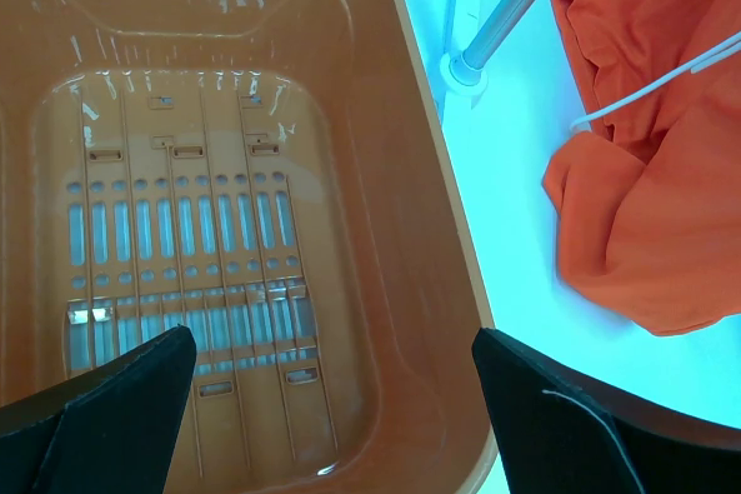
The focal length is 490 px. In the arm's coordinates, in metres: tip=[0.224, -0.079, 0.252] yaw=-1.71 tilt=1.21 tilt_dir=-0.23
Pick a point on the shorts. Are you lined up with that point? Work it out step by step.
Shorts: pixel (654, 225)
Going straight down, the gripper lands at: (265, 405)
Error right in the image ≈ 0.328 m
Error up in the image ≈ 0.160 m
Image right, in the arm's axes = (cos(yaw), sin(yaw)) = (cos(-1.71), sin(-1.71)) = (-0.139, -0.990)
Image up, in the arm's axes = (-sin(yaw), cos(yaw)) = (0.990, -0.139)
Move = error right × image right + error up × image up = 0.328 × (-0.139, -0.990) + 0.160 × (0.990, -0.139) = (0.113, -0.347) m
Target = tip + move = (0.224, -0.079) + (0.113, -0.347) = (0.337, -0.426) m
Length of the move = √(0.113² + (-0.347)²) = 0.365 m
Lined up (within 0.02 m)? 0.365 ≥ 0.02, so no
